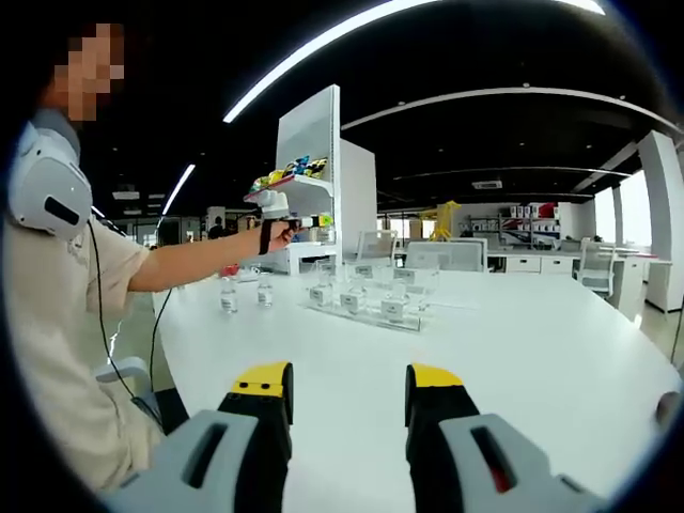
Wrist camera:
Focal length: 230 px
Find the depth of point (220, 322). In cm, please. 45.3 centimeters.
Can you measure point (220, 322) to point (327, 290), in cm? It's about 27.9 centimeters.
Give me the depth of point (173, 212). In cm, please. The depth is 499.8 centimeters.
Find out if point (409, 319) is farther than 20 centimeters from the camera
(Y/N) Y.
